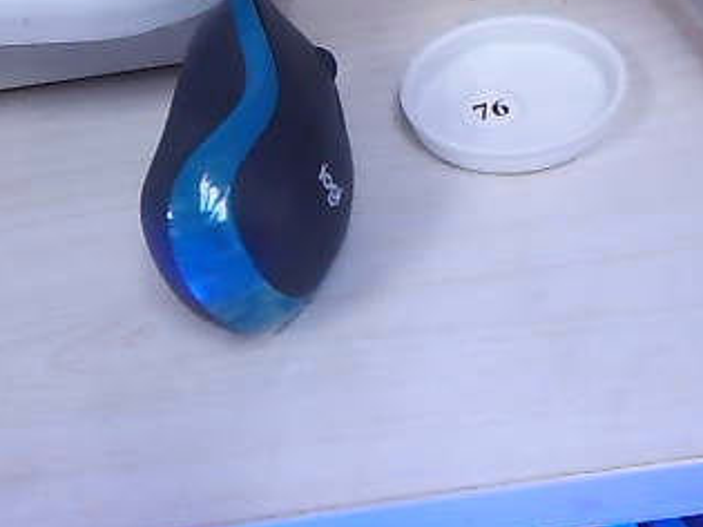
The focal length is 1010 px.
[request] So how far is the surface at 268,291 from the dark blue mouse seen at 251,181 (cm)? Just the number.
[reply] 2.7
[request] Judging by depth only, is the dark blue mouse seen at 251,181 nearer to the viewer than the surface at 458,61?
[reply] Yes.
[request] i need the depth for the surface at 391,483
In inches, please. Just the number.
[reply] 9.1
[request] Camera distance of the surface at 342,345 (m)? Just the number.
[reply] 0.258
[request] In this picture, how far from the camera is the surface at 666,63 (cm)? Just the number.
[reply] 30.8
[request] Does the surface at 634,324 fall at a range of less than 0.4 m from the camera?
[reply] Yes.
